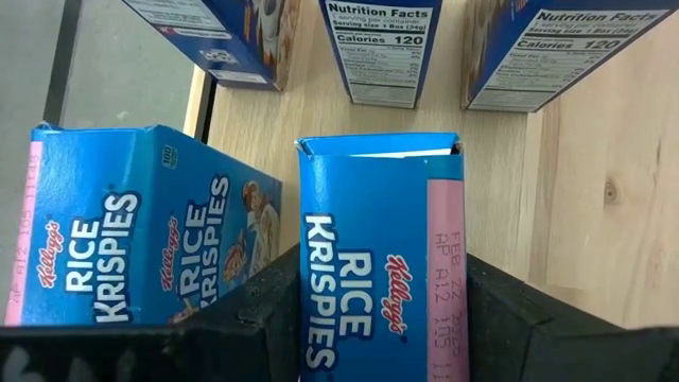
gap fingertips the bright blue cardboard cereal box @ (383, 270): 3.8 centimeters
